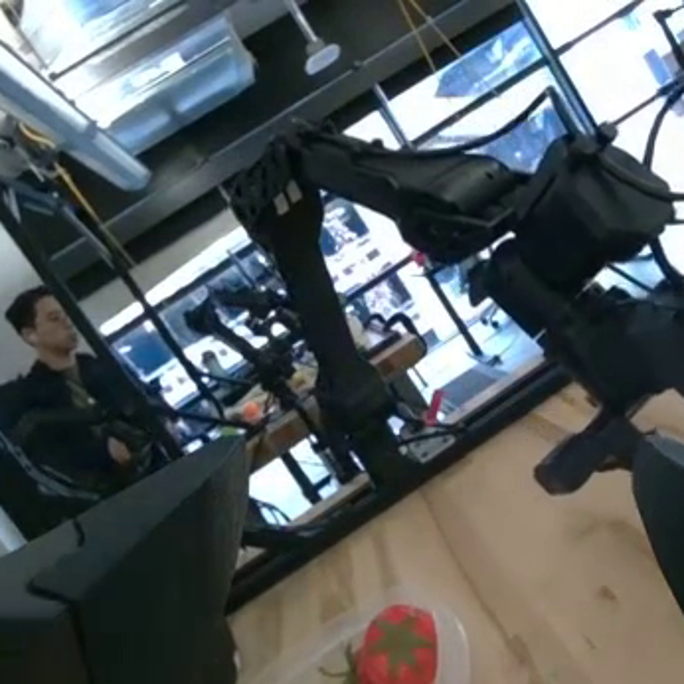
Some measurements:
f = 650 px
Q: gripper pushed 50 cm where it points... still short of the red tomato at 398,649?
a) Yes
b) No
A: b
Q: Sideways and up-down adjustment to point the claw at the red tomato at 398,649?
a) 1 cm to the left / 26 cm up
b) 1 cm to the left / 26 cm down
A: b
